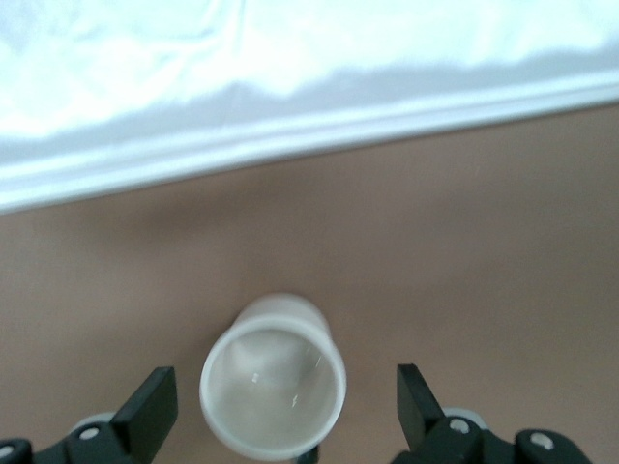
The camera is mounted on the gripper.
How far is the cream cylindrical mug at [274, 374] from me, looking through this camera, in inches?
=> ~12 inches
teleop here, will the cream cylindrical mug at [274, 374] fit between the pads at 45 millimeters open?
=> nope
